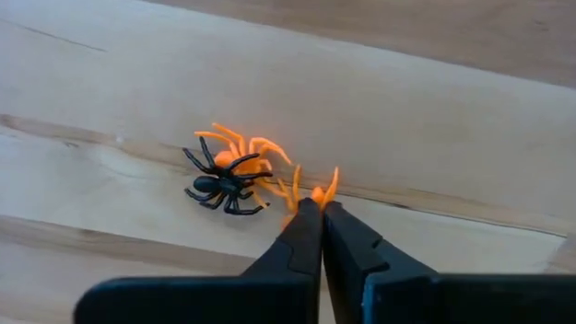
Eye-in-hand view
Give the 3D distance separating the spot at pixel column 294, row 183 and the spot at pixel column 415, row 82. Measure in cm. 5.4 cm
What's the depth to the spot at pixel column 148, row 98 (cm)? 10.3 cm
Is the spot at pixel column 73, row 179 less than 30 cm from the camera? Yep
